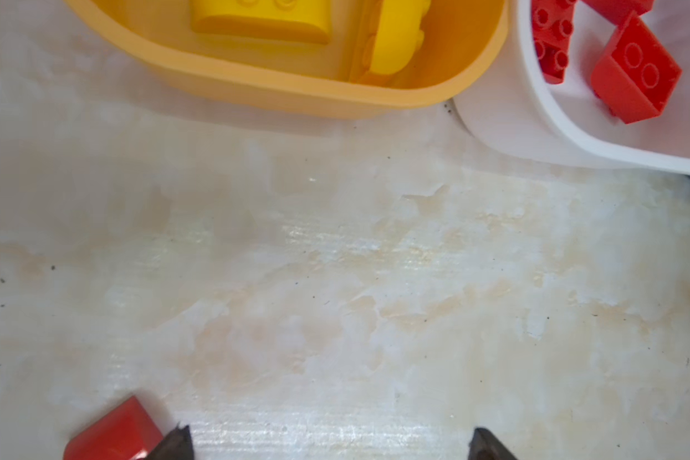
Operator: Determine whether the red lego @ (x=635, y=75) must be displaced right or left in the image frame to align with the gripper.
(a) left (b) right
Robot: a
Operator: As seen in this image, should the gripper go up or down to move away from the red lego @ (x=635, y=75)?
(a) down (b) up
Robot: a
